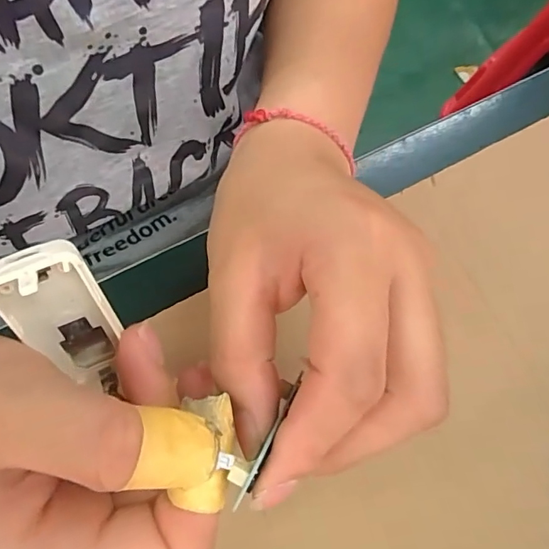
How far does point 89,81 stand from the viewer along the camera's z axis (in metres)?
0.187

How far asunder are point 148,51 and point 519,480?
26.8 cm

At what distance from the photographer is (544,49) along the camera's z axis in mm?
875

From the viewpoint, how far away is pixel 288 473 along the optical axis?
0.116 metres

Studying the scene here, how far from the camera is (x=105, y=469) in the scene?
0.099 metres

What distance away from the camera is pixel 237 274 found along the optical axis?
139mm

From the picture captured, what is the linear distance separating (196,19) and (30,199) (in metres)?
0.106

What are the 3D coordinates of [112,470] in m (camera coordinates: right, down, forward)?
(-0.035, 0.042, 0.100)

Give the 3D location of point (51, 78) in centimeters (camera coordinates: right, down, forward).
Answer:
(-8.4, -7.3, 17.7)

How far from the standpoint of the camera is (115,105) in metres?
0.199

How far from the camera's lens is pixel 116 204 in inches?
9.33

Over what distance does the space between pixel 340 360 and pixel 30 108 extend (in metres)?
0.155

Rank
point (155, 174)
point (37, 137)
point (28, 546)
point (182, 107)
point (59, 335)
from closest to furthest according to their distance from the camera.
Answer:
point (28, 546) < point (59, 335) < point (37, 137) < point (182, 107) < point (155, 174)

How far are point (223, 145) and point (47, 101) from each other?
10.7 cm

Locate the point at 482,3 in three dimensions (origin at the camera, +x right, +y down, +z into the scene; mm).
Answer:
(559, -729, 1305)

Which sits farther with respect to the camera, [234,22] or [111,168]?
[111,168]

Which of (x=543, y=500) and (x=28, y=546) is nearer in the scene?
(x=28, y=546)

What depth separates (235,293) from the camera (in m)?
0.138

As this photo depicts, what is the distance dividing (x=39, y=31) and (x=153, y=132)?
0.218 ft

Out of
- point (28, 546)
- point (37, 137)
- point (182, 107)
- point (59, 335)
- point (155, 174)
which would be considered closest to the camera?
point (28, 546)

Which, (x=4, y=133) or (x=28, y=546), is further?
(x=4, y=133)

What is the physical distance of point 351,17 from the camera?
0.830ft

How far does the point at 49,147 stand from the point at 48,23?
0.054 m
